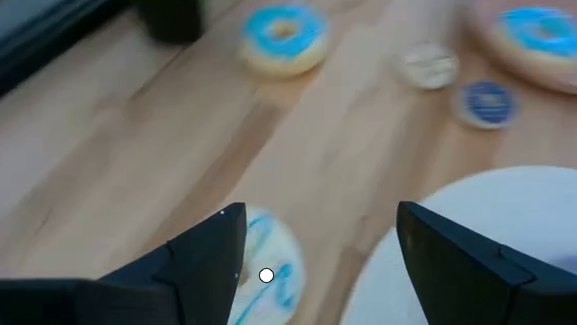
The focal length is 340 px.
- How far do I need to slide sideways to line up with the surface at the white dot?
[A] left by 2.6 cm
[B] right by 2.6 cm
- [A] left by 2.6 cm
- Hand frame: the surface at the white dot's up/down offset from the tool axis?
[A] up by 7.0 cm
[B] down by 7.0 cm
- [B] down by 7.0 cm
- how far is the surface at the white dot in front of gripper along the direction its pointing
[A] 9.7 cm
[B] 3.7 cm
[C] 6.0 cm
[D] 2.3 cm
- [C] 6.0 cm
